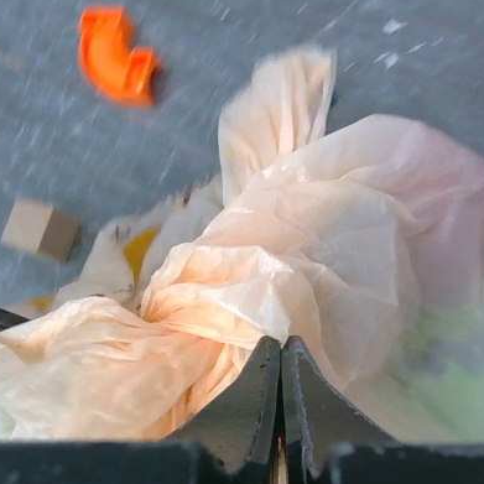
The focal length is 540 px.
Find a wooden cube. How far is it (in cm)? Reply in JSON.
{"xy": [40, 233], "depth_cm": 32.9}
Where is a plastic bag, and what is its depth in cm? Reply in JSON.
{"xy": [353, 251], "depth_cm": 19.7}
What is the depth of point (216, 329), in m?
0.162
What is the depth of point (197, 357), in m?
0.162
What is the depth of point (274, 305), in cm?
15.5
